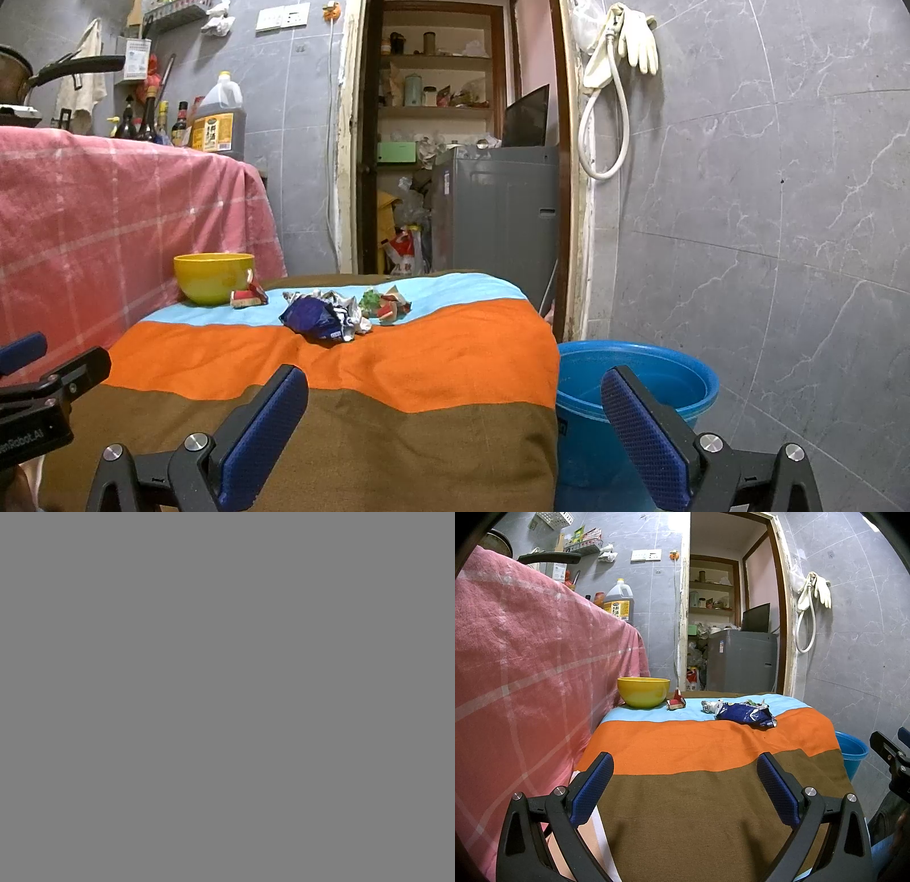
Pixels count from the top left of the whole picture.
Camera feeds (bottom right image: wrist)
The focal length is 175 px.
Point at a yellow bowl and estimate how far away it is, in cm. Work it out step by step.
Pixel: (643, 693)
Opposite edges: (618, 692), (667, 694)
Size in the image = √((667 − 618)² + (694 − 692)²) = 49 px
Physical size ≈ 11.7 cm
Distance from the camera = focal length × physical size ÷ size in the image = 175 × 11.7 ÷ 49 = 41.8 cm
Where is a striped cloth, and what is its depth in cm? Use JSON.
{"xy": [711, 796], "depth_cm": 16.0}
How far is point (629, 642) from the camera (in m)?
0.564
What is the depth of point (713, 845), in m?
0.103
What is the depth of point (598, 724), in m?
0.352
